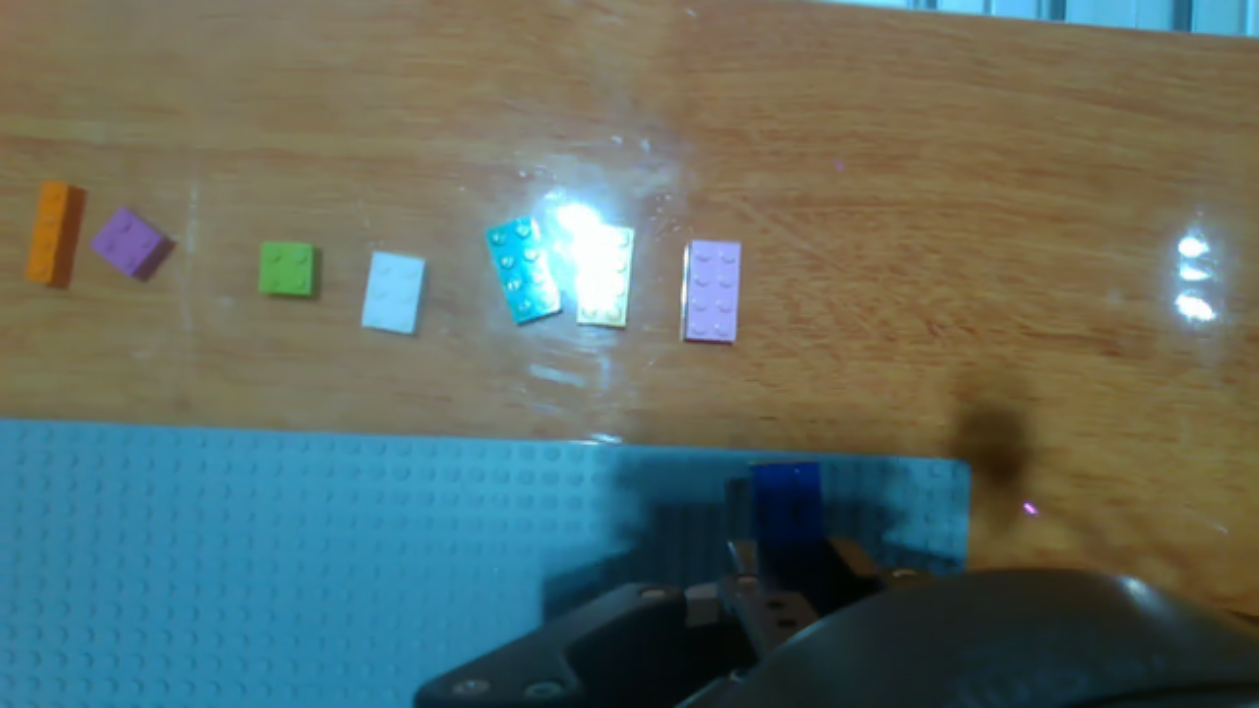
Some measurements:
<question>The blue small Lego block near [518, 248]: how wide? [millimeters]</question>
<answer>16 mm</answer>
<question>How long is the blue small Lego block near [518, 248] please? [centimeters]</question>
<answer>3.1 cm</answer>
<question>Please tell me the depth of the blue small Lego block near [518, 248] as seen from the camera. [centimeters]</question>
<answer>28.4 cm</answer>
